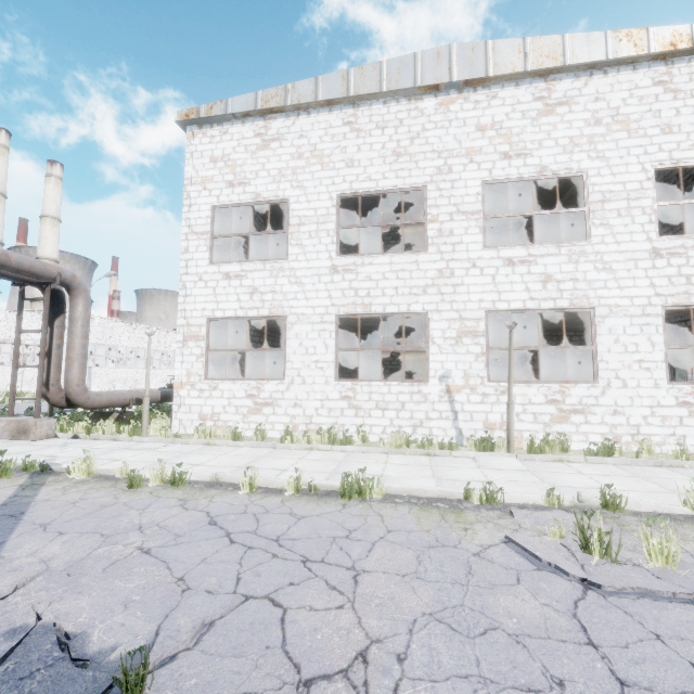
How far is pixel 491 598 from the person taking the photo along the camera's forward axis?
305cm

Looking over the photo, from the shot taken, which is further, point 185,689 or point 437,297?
point 437,297

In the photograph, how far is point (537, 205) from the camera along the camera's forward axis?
1881 centimetres

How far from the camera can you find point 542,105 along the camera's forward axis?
10.4m

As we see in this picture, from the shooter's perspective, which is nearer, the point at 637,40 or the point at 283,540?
the point at 283,540

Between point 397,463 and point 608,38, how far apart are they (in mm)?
13259

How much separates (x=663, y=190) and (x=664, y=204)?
23.0 ft

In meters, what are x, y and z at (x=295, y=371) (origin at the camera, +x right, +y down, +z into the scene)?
(-1.65, 0.78, 11.09)

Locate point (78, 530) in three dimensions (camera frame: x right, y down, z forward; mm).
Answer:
(-3332, 2282, 4309)

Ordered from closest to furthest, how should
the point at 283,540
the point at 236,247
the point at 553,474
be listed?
1. the point at 283,540
2. the point at 553,474
3. the point at 236,247

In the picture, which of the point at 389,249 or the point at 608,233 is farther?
the point at 389,249

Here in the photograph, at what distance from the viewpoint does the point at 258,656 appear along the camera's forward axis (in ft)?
7.73

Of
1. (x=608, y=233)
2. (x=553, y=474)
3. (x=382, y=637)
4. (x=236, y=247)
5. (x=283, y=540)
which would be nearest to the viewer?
(x=382, y=637)

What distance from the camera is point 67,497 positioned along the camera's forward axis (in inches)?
216

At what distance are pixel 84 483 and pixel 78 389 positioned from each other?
6.83 m

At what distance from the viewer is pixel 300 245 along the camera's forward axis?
1144 cm

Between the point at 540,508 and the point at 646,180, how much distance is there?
32.8 feet

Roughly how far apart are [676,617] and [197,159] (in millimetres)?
15382

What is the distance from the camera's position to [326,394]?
35.6 ft

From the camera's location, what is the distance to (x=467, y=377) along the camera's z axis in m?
10.1

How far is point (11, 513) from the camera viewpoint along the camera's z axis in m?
4.83

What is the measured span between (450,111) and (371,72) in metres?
2.88

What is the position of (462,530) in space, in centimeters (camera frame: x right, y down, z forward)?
(146, 233, 439)
